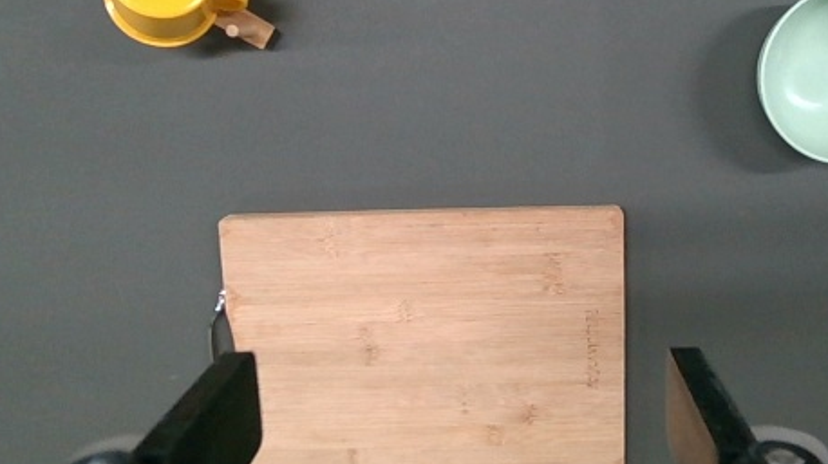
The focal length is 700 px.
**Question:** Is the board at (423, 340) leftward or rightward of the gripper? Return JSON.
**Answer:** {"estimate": "left"}

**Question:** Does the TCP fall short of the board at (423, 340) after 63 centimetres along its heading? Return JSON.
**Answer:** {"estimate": false}

